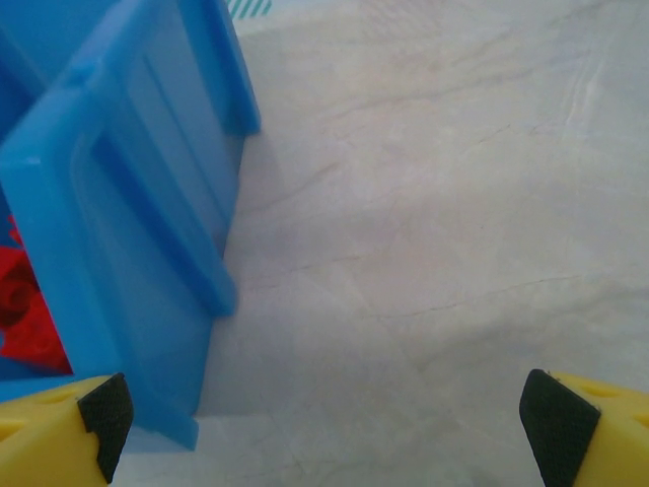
how much further is point (630, 38) than point (485, 383) from the cam
a: 3 centimeters
b: 6 centimeters
c: 12 centimeters
c
From this vantage point, how far off is point (194, 333)?
a: 10 centimeters
b: 16 centimeters
c: 39 centimeters
d: 24 centimeters
b
What is the depth value of point (457, 410)?
a: 8 centimeters
b: 14 centimeters
c: 4 centimeters
b
What is the distance between point (177, 148) and point (390, 463), measured point to point?
a: 9 centimeters
b: 13 centimeters
b
